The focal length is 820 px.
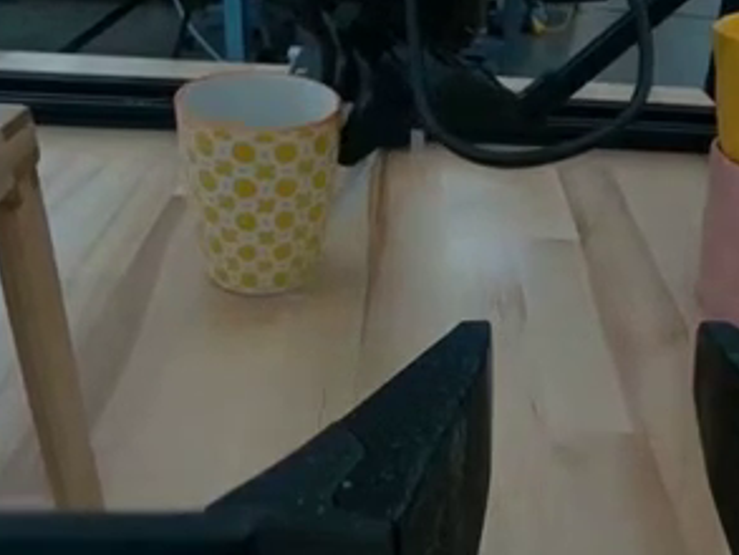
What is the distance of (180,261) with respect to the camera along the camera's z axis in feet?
1.702

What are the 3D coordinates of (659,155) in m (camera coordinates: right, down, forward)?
(0.249, -0.105, 0.670)

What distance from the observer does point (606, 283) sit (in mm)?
496

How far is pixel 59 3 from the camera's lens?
391.4cm

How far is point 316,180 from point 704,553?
0.879 feet

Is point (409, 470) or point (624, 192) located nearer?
point (409, 470)

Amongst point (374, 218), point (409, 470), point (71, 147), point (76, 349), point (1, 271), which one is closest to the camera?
point (409, 470)

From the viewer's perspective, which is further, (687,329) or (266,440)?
(687,329)

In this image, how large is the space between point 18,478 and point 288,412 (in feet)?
0.359

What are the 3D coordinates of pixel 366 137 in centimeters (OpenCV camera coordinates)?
(0.0, -8.5, 50.2)

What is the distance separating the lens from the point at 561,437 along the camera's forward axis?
1.246ft

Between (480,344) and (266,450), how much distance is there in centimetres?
29.4

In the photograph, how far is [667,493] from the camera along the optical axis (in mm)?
348

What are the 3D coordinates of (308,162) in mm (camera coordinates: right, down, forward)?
(-30, -61, 441)

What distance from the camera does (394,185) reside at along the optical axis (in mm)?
612

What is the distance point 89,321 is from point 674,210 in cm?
39.3

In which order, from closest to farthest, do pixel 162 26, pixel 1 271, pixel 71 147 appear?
1. pixel 1 271
2. pixel 71 147
3. pixel 162 26

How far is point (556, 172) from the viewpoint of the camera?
634 millimetres

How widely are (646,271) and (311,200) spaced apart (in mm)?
218

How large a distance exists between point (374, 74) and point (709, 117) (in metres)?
0.392

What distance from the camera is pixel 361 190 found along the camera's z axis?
1.977 feet

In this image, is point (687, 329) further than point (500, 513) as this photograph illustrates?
Yes

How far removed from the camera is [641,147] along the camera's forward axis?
680 mm
